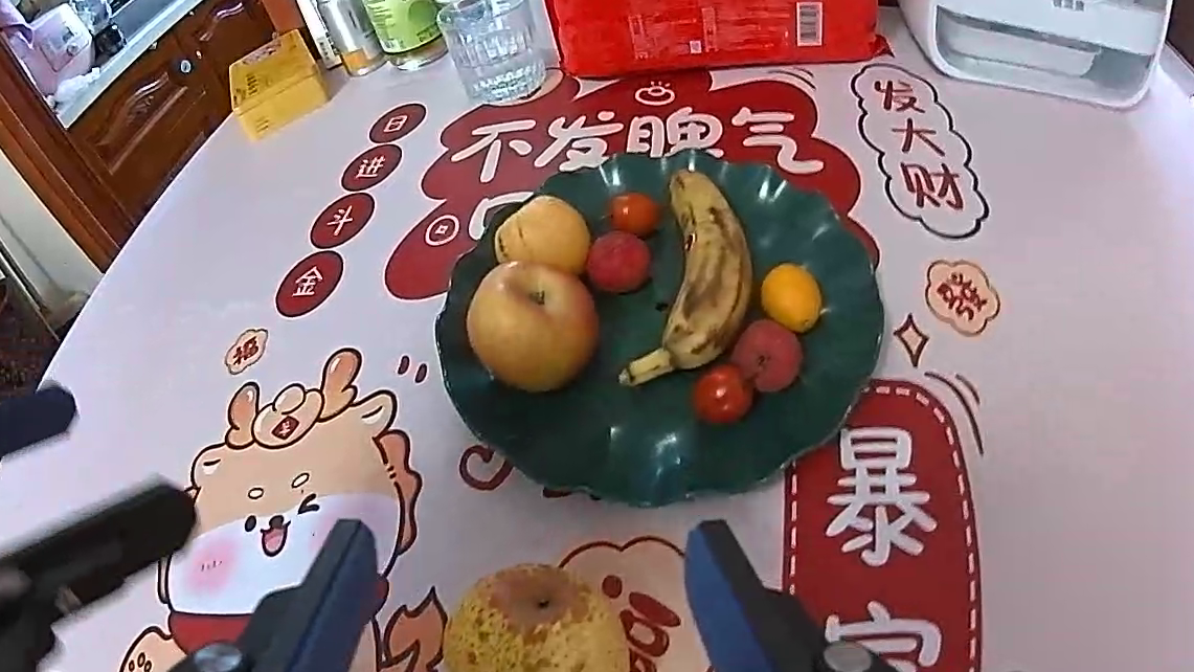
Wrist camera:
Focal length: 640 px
For the apple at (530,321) to get to the banana, it must be dragged across the image to the right.
To place the small red tomato at (722,397) at the apple, the robot would have to move it horizontally to the left in the image.
Sliding the green plate at (629,445) over to the banana would move it in the image in this vertical direction: up.
The way the apple must go, vertically in the frame, to land at the green plate at (629,445) is down.
